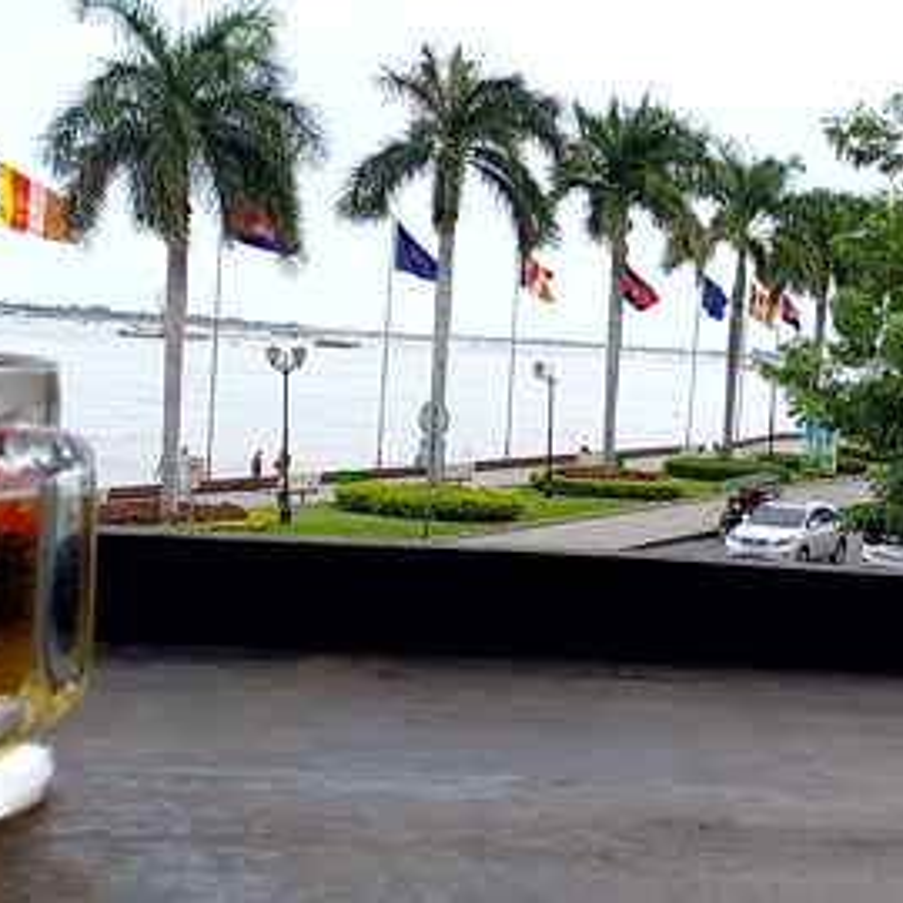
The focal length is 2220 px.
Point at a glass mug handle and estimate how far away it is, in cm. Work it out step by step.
Pixel: (55, 560)
Edge pixels: (45, 426), (61, 717)
Size in the image = sqrt((61 - 45)**2 + (717 - 426)**2) = 291 px
True size ~ 8.8 cm
Distance = focal length * true size / size in the image = 2220 * 8.8 / 291 = 67.1 cm
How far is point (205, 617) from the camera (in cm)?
75.5
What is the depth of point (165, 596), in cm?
75.4
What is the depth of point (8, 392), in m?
0.669
